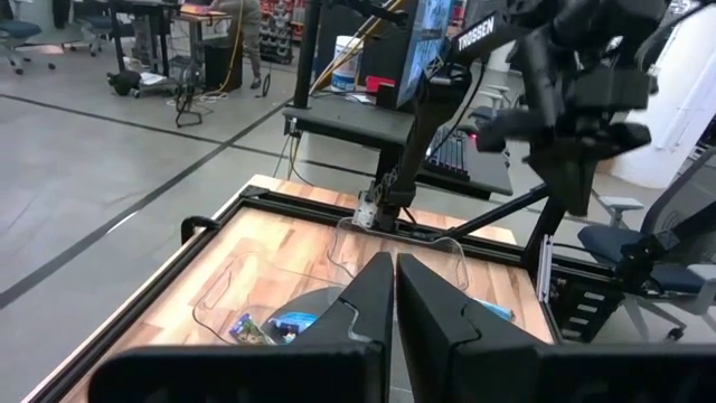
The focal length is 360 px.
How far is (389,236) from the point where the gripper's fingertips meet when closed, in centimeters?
76.9

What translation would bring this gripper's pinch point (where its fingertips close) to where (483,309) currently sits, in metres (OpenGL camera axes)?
(0.013, -0.001, 0.041)

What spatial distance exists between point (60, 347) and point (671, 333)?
2850 mm

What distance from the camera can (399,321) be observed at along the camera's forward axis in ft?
0.312

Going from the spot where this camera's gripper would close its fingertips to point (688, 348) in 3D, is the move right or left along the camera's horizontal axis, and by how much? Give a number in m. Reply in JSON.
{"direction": "right", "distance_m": 0.022}

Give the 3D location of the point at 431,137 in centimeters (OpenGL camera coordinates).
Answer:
(13.4, 13.1, -69.4)

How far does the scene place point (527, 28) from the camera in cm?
41.9

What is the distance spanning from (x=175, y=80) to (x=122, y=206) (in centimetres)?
221.8

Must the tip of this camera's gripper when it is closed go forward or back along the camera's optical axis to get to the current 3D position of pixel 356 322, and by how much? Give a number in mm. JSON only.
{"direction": "back", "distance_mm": 45}

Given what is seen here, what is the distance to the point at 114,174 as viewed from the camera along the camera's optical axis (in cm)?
252.1

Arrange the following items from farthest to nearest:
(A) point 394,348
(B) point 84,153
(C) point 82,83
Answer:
(C) point 82,83 > (B) point 84,153 > (A) point 394,348

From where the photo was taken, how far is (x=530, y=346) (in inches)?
1.46

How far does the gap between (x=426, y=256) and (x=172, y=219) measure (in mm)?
1871

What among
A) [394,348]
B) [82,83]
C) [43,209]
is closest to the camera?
[394,348]

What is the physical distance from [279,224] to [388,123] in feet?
1.928

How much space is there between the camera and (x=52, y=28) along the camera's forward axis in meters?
4.198

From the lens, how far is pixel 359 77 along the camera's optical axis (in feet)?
4.743

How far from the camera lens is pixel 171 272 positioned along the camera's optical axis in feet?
2.141

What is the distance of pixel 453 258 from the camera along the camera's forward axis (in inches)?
33.28

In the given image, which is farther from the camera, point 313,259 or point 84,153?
point 84,153

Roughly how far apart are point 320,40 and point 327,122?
0.455m

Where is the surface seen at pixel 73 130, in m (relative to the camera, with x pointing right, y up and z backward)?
(-2.397, 0.626, -2.984)

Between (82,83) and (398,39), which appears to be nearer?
(398,39)

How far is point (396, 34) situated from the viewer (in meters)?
1.305

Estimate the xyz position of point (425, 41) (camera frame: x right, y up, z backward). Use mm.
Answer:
(244, 620, -1367)

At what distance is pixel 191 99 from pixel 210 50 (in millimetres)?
631

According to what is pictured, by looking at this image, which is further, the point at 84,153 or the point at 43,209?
the point at 84,153
